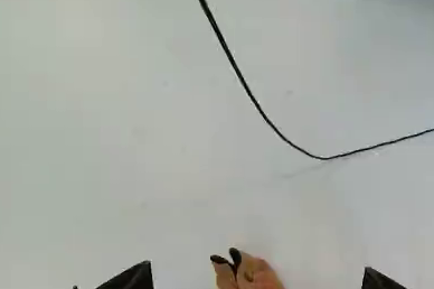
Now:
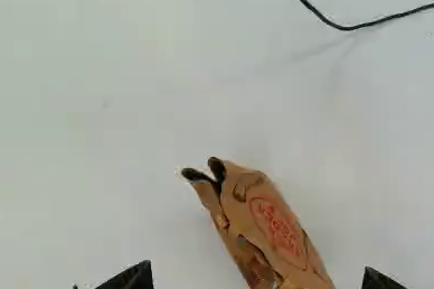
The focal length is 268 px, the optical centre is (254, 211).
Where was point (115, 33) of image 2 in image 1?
[160, 160]
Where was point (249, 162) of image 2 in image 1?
[255, 254]
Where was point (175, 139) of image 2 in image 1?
[197, 235]
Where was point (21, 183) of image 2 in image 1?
[68, 268]
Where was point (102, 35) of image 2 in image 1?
[150, 161]
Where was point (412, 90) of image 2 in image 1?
[378, 200]
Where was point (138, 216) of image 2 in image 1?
out of view
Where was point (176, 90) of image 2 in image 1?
[200, 199]
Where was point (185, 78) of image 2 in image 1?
[207, 191]
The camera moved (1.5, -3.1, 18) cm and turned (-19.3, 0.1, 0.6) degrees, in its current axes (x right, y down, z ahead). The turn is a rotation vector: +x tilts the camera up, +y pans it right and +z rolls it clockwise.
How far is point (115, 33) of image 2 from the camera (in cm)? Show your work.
Match in image 1: (160, 160)
Lens distortion: small
With the camera's turn undone = (160, 160) rotated by (19.3, -0.1, -0.6) degrees = (146, 57)
Shift in x = 146 − 115 = 31 px
Pixels from centre = 146 − 254 = -108 px
Depth = (focal length × move right − pixels from centre × move ahead) ÷ shift = (268 × 1.5 − (-108) × 18) ÷ 31 = (402 − (-1944)) ÷ 31 = 2346 ÷ 31 = 75.7 cm
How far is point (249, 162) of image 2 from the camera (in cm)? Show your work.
Match in image 1: (255, 254)
Lens distortion: small
With the camera's turn undone = (255, 254) rotated by (19.3, -0.1, -0.6) degrees = (255, 163)
Shift in x = 255 − 249 = 6 px, too small to triangulate
Estimated depth ≈ 74.3 cm
